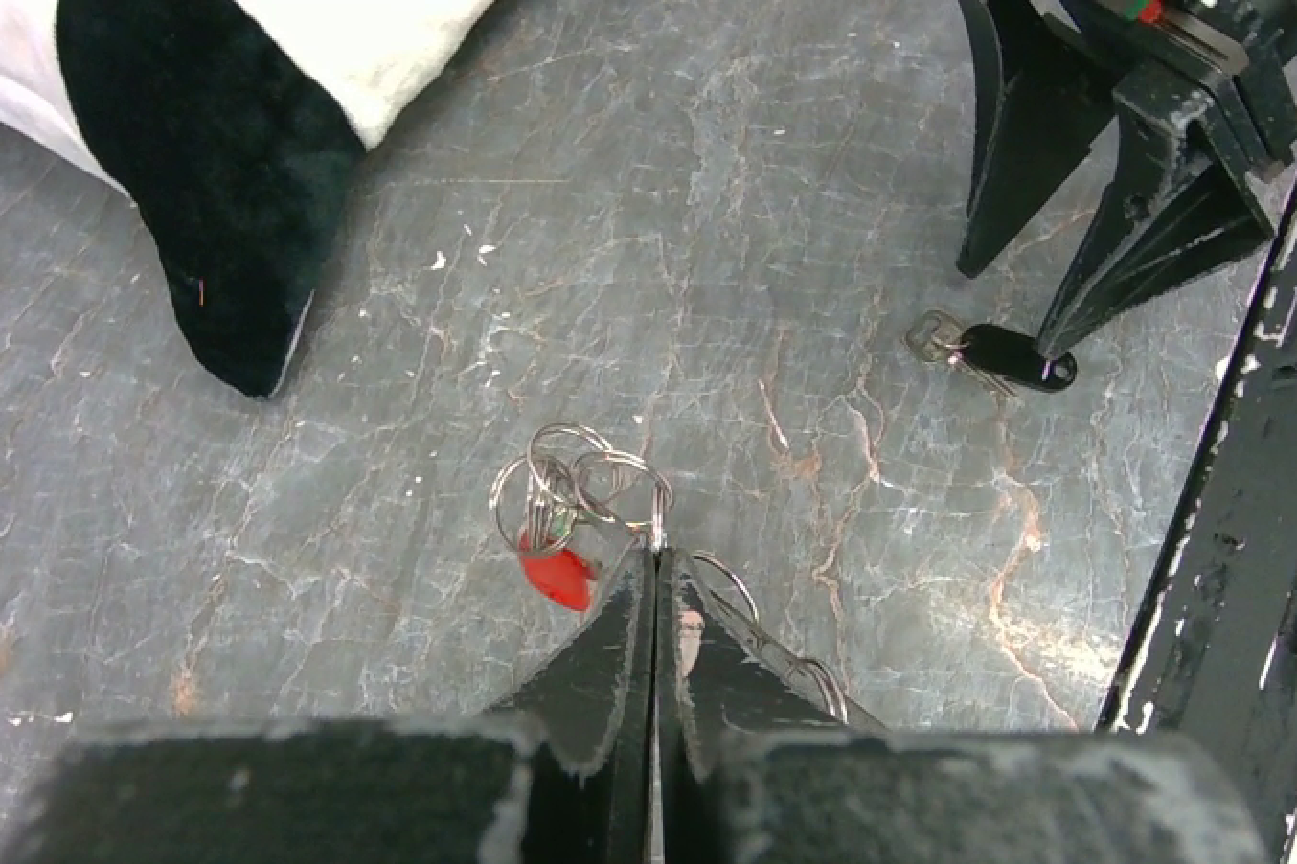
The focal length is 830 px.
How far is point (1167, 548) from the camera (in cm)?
31.3
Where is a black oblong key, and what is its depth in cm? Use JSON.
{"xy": [997, 349], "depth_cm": 34.9}
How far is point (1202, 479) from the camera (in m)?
0.319
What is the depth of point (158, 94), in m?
0.338
